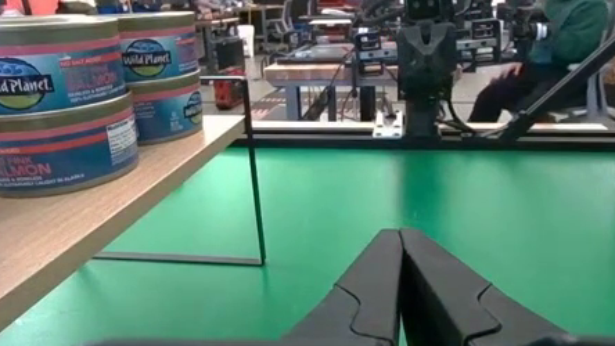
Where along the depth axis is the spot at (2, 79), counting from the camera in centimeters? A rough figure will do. 23 cm
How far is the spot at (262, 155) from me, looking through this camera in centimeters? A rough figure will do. 76 cm
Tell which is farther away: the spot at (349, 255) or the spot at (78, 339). The spot at (349, 255)
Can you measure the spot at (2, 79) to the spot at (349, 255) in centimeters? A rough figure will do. 31 cm
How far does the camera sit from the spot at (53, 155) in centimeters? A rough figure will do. 25 cm
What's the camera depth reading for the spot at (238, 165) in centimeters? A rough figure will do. 72 cm
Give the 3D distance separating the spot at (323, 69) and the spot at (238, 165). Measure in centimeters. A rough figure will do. 123 cm
